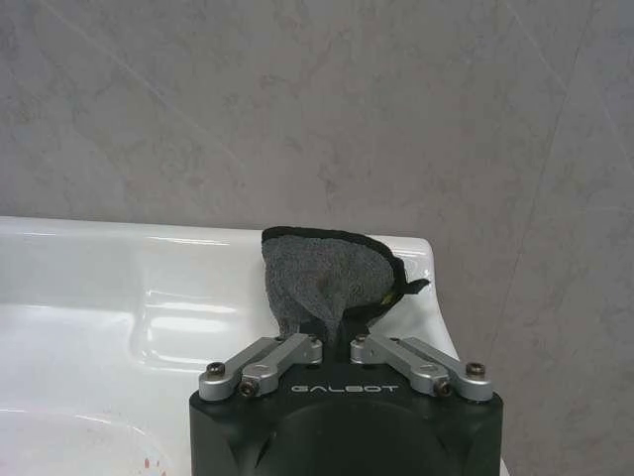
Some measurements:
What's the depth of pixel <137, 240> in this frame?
About 299 millimetres from the camera.
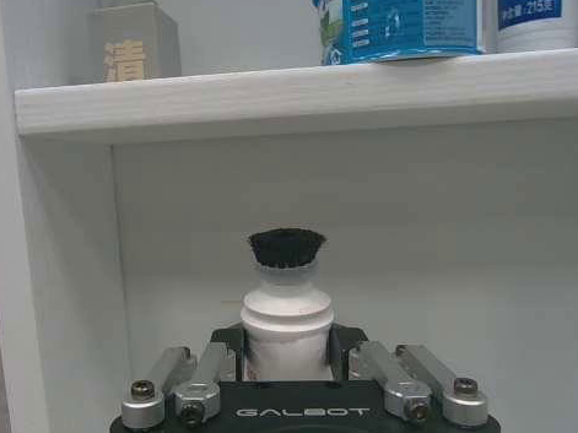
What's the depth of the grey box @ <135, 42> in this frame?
About 210 millimetres from the camera.
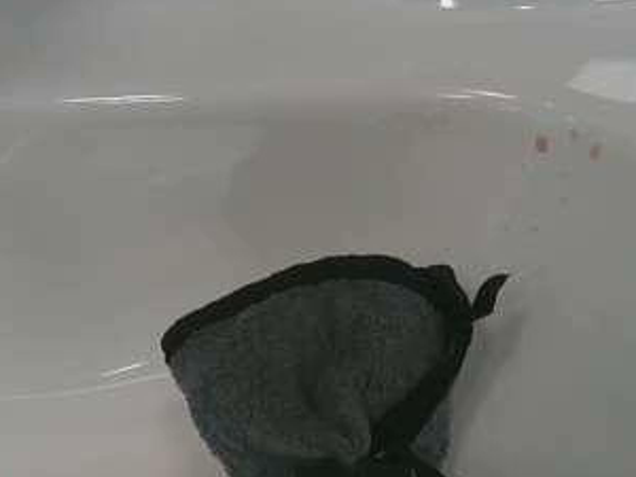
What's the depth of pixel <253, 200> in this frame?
About 284 millimetres from the camera.
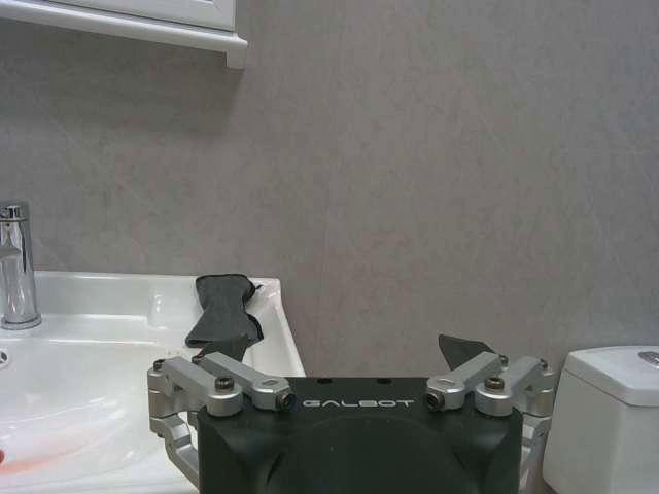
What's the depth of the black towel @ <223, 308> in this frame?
About 633 millimetres from the camera.
